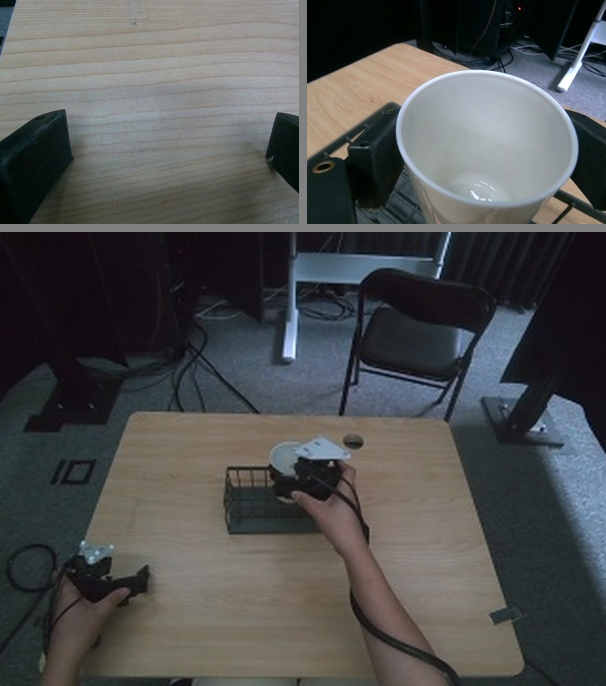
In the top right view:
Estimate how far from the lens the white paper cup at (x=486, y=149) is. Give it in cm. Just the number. 12.7
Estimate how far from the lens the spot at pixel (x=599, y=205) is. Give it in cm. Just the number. 6.9
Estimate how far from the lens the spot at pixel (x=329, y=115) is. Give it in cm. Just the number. 33.9
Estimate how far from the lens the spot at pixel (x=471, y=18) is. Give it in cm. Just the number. 136.0
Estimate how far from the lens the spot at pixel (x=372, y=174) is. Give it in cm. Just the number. 6.7
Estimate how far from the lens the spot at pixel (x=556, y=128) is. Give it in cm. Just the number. 8.3
